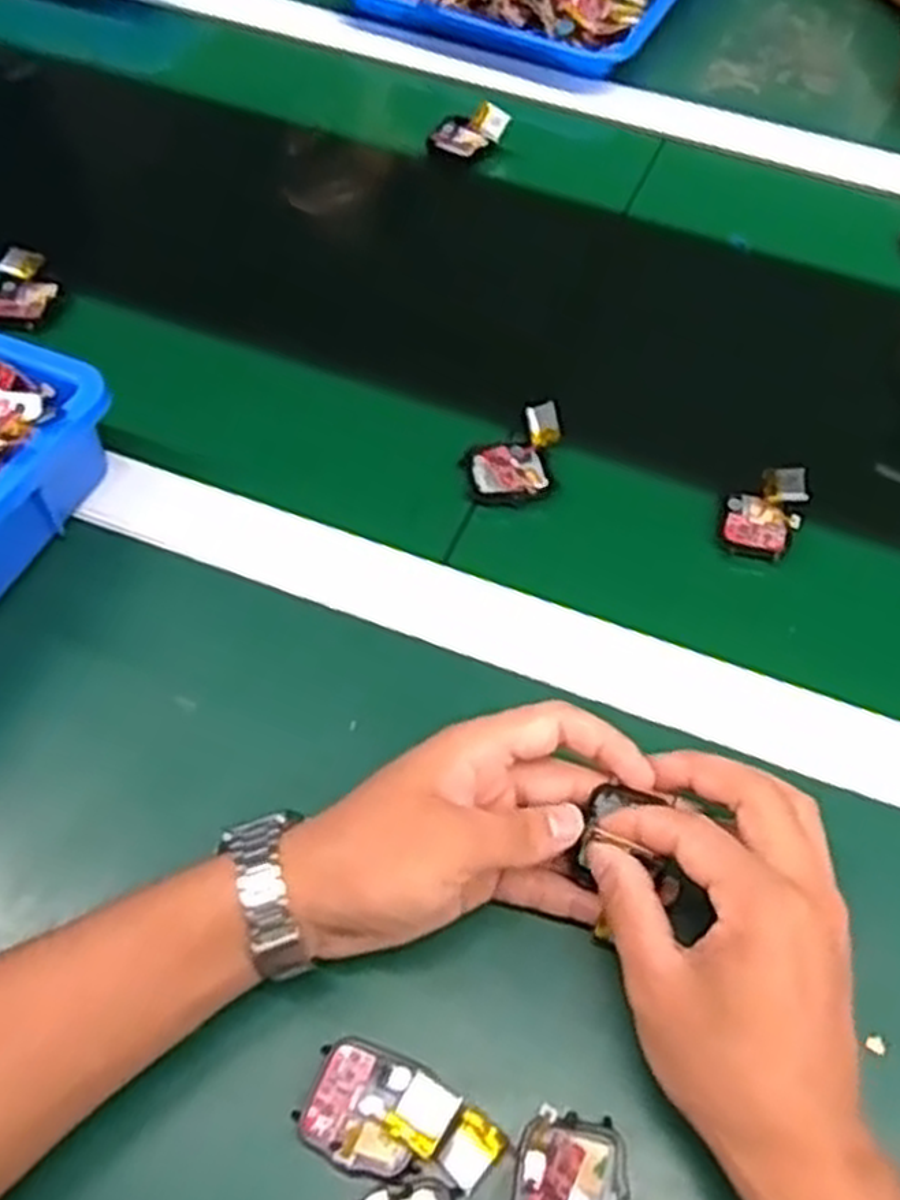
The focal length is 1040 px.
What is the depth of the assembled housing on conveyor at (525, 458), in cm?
55.2
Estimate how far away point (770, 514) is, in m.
0.534
